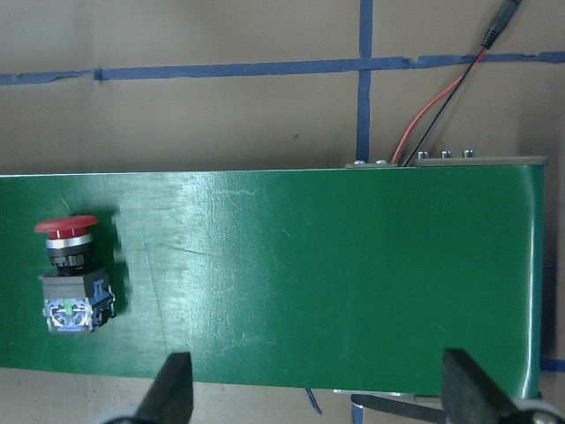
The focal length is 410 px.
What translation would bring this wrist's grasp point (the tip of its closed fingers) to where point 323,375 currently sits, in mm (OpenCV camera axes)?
(15, 54, 120)

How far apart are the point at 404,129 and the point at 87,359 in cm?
30.3

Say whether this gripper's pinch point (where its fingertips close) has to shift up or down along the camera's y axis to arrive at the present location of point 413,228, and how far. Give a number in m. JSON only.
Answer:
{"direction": "up", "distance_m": 0.047}

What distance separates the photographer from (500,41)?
12.49 inches

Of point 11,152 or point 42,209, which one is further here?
point 11,152

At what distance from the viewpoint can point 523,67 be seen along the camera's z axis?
316 millimetres

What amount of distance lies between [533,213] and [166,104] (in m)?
0.30

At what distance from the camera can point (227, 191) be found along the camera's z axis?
286mm

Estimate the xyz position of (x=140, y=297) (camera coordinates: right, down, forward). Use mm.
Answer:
(-105, 63, 301)

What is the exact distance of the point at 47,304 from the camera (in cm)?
28.6

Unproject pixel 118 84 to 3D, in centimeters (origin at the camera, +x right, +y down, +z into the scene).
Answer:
(-14.8, -11.4, 36.8)

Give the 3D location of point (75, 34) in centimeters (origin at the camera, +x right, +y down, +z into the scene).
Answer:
(-19.0, -16.1, 37.2)

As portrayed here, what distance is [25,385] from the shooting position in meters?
0.40

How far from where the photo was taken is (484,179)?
258 millimetres

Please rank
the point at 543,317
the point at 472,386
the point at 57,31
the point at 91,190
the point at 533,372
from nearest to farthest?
the point at 472,386, the point at 533,372, the point at 91,190, the point at 543,317, the point at 57,31

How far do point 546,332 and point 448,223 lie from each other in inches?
5.78

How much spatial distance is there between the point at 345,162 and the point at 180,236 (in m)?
0.15

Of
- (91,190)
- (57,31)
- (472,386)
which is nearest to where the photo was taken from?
(472,386)

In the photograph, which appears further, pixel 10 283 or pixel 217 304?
pixel 10 283

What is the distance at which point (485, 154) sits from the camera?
0.32 m

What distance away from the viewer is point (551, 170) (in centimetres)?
31.7

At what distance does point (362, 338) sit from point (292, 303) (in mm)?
52

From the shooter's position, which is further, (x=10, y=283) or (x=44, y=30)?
(x=44, y=30)

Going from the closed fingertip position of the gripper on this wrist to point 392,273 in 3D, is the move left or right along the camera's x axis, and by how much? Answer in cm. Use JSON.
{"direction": "right", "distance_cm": 6.0}

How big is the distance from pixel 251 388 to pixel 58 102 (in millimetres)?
314

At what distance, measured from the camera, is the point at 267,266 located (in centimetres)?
28.6

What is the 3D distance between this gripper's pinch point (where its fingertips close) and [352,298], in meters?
0.12
